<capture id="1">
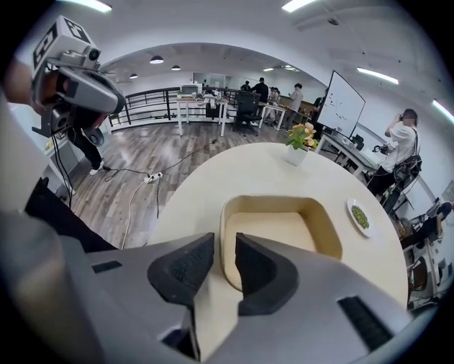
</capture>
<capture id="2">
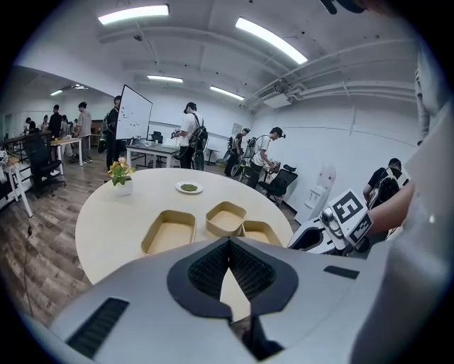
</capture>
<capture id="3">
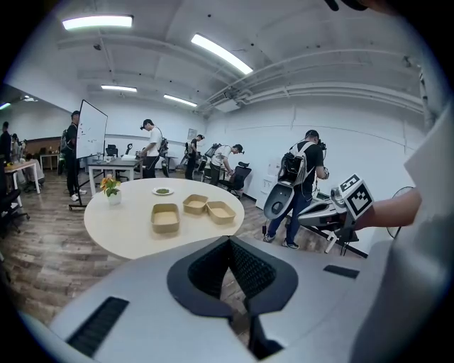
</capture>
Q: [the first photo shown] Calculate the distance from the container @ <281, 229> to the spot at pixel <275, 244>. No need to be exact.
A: 95 mm
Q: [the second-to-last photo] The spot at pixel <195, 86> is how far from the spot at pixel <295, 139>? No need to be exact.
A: 4148 mm
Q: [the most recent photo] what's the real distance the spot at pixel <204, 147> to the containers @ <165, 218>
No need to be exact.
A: 5137 mm
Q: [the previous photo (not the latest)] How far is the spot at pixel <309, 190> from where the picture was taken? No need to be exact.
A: 2027 mm
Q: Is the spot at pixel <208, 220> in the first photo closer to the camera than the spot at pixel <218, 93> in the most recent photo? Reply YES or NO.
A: YES
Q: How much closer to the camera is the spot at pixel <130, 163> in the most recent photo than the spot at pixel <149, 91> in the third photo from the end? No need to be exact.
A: 885 mm
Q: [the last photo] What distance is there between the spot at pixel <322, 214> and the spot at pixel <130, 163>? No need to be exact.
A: 2209 mm
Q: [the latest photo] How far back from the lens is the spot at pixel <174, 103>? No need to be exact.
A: 3665 mm
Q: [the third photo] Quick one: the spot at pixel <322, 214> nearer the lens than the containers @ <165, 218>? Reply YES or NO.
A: YES
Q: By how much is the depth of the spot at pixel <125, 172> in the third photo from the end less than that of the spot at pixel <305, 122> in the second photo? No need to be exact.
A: 956 mm
